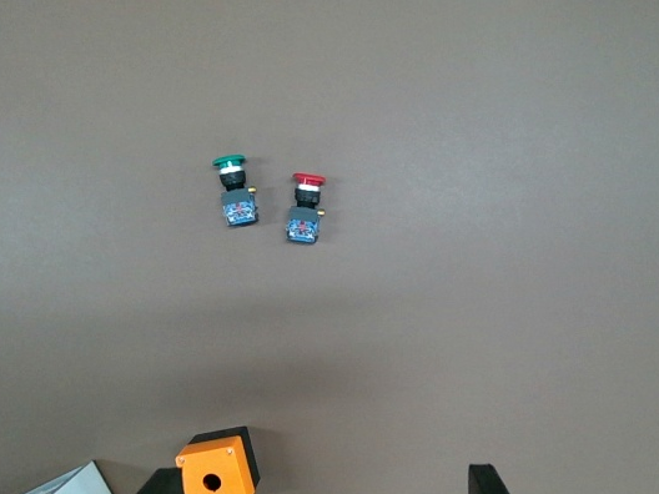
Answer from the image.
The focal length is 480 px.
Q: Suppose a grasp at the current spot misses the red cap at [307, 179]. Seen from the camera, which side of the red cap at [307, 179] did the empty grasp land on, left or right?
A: right
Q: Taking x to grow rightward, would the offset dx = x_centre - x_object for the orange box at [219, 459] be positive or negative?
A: positive
